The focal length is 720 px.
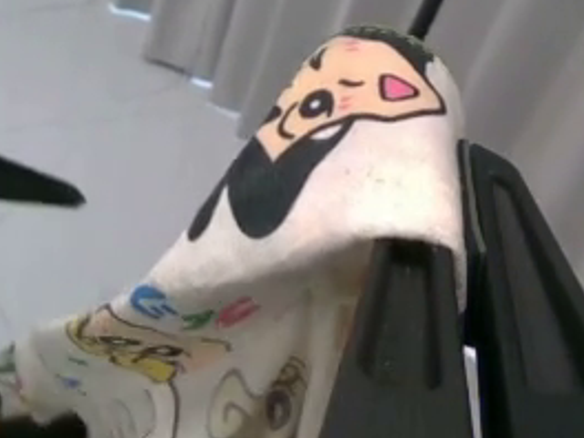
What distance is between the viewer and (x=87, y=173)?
1.596m

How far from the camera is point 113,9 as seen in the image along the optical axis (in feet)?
7.073

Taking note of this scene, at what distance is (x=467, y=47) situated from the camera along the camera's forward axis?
54.57 inches

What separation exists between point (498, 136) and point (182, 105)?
879mm

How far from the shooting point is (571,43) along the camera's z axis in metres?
1.227

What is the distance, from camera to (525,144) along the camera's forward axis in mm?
1340

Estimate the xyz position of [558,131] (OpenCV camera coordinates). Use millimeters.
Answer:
(502, -165, 1288)

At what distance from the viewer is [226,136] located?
1.856 meters

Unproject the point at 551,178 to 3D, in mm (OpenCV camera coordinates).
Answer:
(498, -79, 1315)

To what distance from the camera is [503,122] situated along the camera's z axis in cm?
136.3

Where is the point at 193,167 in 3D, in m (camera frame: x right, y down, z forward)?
(-0.225, -0.125, 1.724)

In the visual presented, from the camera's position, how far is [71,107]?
1.748 metres

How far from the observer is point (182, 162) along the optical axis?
5.654 ft

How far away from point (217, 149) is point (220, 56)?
281mm
